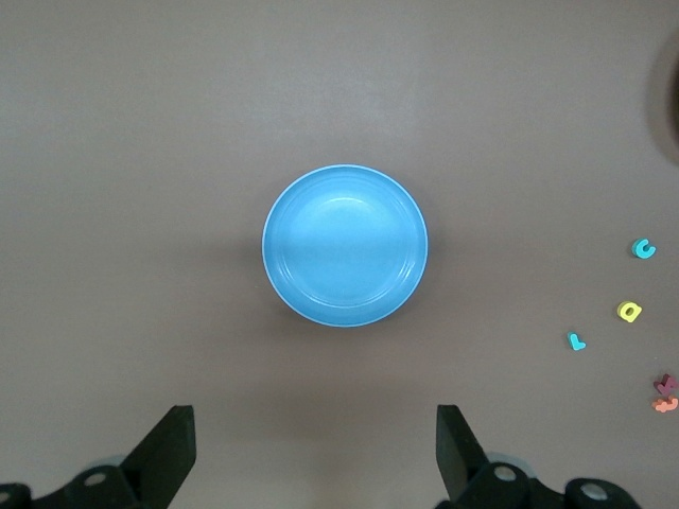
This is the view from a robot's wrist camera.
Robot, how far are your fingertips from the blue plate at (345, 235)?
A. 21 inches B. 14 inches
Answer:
B. 14 inches
